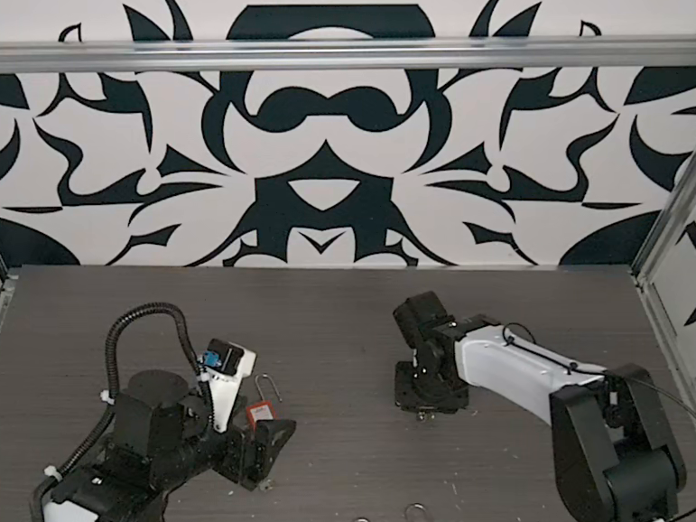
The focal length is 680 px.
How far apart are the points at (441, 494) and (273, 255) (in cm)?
55.0
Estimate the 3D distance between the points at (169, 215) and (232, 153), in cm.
16.9
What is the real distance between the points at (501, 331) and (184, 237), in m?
0.66
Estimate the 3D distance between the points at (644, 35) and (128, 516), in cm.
94.2
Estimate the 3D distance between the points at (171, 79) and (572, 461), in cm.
76.9
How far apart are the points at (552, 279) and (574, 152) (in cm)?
26.7
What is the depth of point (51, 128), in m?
1.08
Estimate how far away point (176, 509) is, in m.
0.75
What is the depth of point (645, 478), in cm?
59.3
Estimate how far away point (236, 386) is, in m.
0.72
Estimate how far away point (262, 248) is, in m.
1.26
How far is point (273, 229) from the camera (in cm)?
122.5
